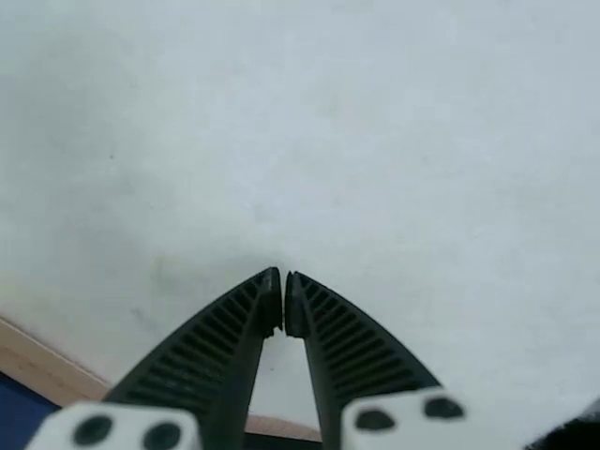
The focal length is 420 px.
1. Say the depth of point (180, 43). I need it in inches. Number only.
4.2
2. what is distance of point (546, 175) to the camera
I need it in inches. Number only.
4.7
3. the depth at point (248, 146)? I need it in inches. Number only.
4.7
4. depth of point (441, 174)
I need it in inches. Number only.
4.8
